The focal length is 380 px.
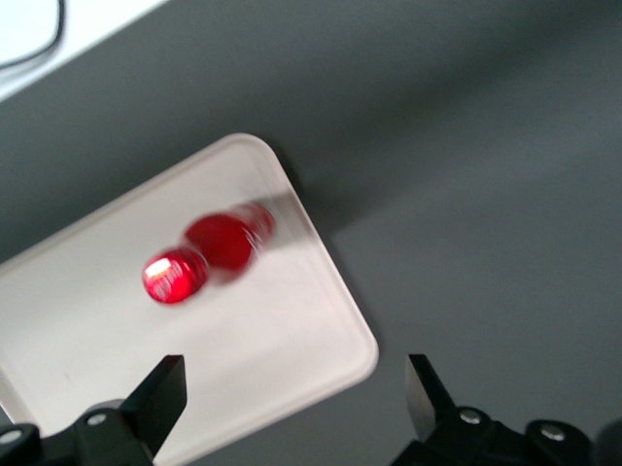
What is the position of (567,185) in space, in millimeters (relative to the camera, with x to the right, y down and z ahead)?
(235, -45, 347)

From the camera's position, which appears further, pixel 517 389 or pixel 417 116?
pixel 517 389

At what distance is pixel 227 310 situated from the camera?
0.369 m

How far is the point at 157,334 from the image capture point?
375mm

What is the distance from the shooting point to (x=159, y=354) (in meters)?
0.378

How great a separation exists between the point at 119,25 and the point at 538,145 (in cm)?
40.0

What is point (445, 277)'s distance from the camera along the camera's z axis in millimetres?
362

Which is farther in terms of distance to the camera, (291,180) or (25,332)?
(25,332)

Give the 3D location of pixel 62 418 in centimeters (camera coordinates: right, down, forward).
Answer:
(-26.6, 19.6, 39.0)

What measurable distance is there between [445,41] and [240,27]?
184 millimetres

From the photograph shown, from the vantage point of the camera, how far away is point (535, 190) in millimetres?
349

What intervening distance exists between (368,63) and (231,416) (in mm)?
370

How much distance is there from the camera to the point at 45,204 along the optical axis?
35.9cm

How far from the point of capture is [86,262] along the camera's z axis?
0.366m

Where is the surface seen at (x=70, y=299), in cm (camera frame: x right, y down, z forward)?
(-24.5, 6.6, 37.1)

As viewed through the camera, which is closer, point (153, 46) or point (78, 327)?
point (153, 46)

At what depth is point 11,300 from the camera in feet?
1.224

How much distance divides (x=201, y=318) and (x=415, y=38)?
1.087ft

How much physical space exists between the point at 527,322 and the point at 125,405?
372 millimetres

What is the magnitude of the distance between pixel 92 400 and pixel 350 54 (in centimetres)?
42.9

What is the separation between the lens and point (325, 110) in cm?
34.2
